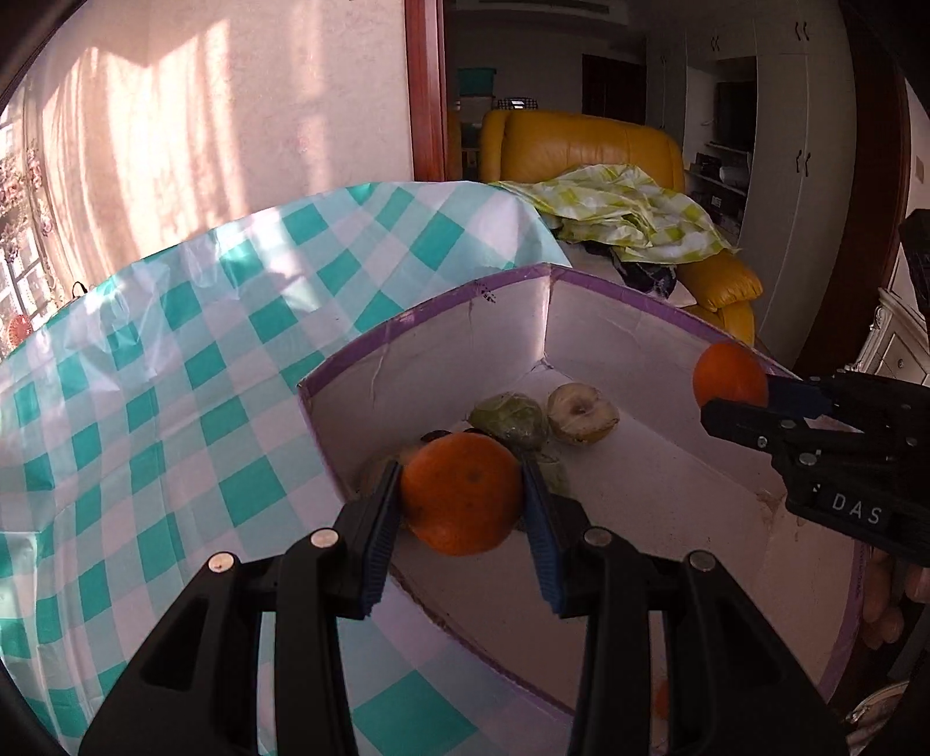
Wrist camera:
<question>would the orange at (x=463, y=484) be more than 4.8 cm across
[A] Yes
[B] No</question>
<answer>[B] No</answer>
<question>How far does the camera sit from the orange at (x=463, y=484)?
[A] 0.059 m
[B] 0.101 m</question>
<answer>[B] 0.101 m</answer>
